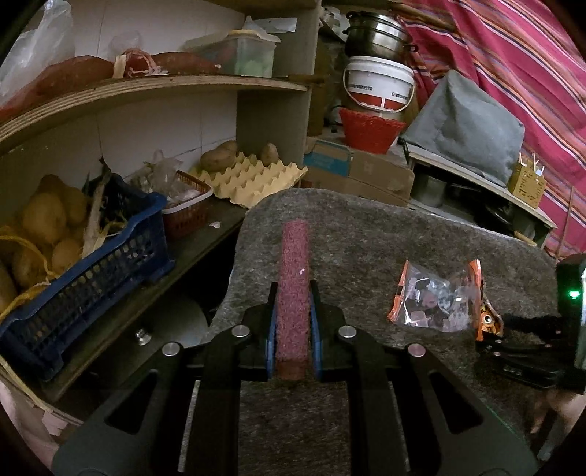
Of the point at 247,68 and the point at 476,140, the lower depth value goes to the point at 247,68.
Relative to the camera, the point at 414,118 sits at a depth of 803 mm.
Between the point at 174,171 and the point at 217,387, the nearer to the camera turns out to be the point at 217,387.
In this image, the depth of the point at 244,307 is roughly 200 mm.
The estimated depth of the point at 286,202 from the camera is 362 mm.
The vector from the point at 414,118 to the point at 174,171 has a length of 949 mm.
